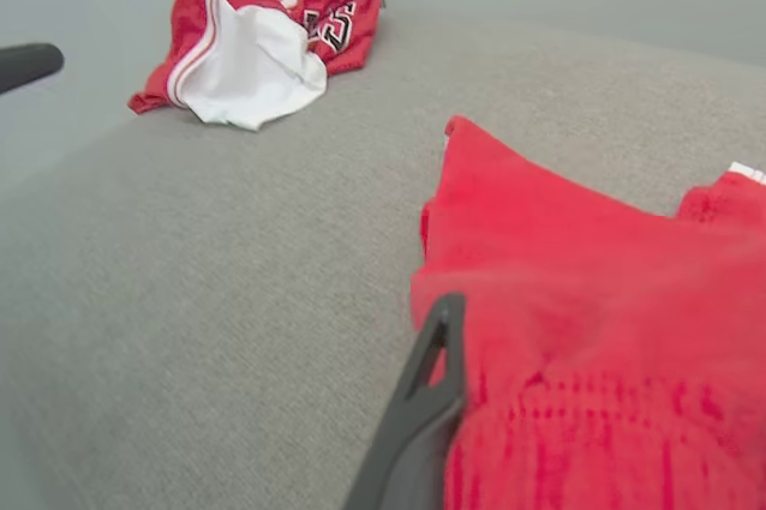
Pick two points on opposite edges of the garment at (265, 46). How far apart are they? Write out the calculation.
Actual size ~ 15.8 cm
Opposite edges: (172, 37), (366, 57)
Size in pixels = sqrt((366 - 172)**2 + (57 - 37)**2) = 195 px
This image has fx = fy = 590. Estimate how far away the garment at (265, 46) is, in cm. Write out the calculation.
Depth = focal length * actual size / size in pixels = 590 * 15.8 / 195 = 47.8 cm
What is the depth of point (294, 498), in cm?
23.8
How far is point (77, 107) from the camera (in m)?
0.799
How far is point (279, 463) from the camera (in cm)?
25.0
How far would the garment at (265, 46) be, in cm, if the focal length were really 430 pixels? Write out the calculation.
Depth = focal length * actual size / size in pixels = 430 * 15.8 / 195 = 34.8 cm
